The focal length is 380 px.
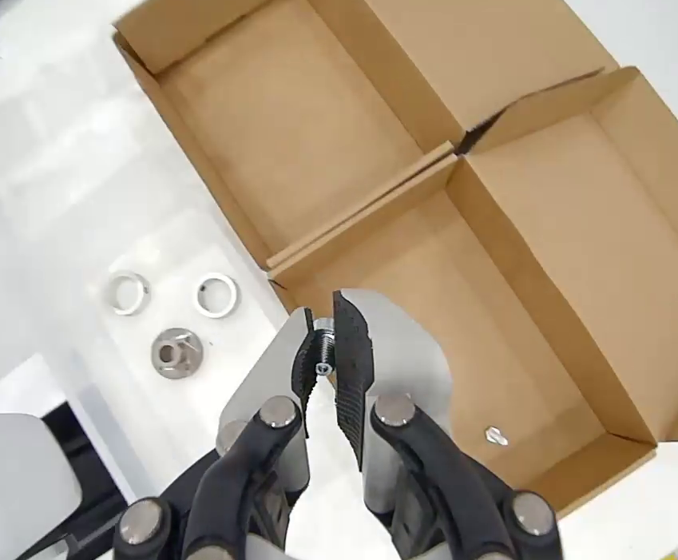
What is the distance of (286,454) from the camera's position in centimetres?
8.0

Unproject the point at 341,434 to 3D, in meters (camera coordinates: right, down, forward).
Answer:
(-0.002, 0.163, 0.390)

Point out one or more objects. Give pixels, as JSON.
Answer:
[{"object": "bolt", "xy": [319, 355]}]

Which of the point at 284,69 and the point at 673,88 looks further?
the point at 673,88

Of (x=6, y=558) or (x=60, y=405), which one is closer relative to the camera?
(x=6, y=558)

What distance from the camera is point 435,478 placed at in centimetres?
6.9

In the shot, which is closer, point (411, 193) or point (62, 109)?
point (411, 193)

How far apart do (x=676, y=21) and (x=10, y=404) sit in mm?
1884

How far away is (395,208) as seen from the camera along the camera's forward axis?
1.277ft

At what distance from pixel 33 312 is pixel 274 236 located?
235 mm

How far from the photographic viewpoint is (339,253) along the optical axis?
16.15 inches

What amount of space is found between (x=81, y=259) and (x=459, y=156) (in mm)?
433

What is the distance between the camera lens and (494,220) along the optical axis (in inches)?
14.36

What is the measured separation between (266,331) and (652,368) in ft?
1.25

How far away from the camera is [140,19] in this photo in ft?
1.40

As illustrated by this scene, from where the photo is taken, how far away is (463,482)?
0.07m

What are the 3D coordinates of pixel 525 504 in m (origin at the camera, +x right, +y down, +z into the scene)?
(0.035, 0.043, 0.066)

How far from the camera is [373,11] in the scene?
0.40m
